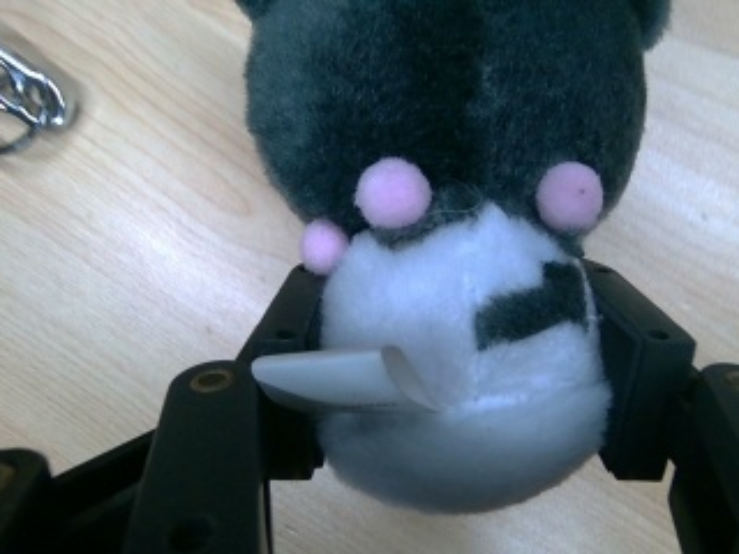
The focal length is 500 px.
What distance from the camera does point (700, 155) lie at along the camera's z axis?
5.70 inches

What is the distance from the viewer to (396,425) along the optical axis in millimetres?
72

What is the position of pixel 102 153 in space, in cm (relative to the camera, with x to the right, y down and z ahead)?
(-8.8, -4.1, 17.2)

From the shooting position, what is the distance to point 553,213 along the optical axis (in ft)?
0.236

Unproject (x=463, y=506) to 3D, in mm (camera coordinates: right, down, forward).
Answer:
(14, 35, 75)

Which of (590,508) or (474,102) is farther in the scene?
(590,508)

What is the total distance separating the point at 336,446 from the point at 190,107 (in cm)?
13.2

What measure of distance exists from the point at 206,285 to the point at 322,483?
74 mm

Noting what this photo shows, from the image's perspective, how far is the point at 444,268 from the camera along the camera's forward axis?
0.072m

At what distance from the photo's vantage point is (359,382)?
67 mm

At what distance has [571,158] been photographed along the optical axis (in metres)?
0.071

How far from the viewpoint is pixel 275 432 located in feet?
0.249

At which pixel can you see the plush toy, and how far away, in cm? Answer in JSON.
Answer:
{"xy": [451, 231], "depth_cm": 7.3}

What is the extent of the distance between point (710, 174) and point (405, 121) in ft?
0.402

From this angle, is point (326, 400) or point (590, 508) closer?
point (326, 400)

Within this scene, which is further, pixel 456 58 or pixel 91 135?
pixel 91 135

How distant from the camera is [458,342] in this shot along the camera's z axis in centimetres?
7.0

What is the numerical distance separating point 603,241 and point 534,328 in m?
0.094
